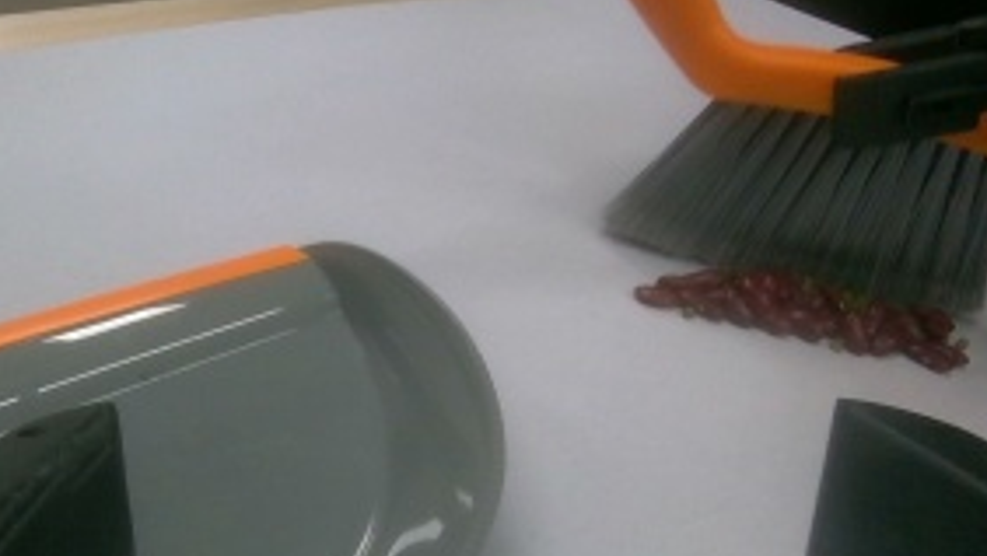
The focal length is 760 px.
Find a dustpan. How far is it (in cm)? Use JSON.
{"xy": [285, 368], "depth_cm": 21.5}
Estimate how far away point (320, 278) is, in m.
0.240
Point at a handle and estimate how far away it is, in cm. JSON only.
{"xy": [743, 71], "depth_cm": 24.7}
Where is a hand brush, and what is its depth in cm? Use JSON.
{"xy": [757, 197], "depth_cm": 30.8}
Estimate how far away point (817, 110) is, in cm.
24.9
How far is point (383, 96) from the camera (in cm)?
36.4
